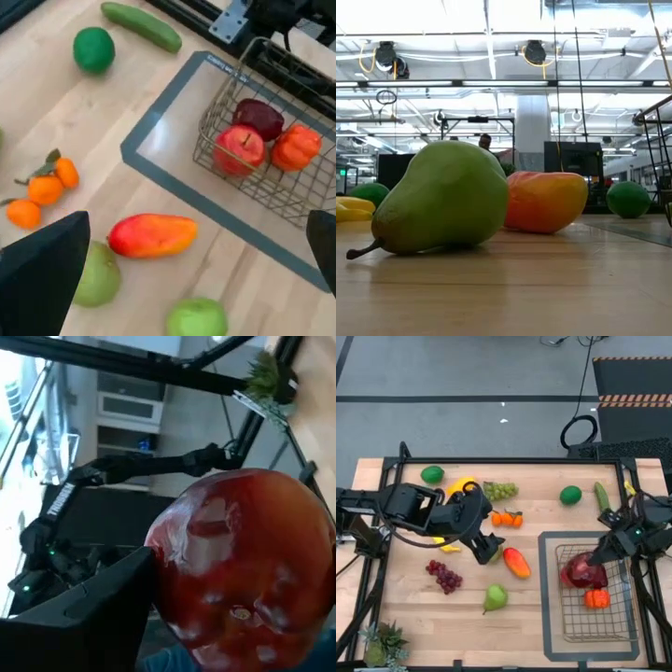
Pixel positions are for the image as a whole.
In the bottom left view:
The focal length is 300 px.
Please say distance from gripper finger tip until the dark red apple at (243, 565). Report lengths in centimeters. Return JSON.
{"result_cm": 2.4}

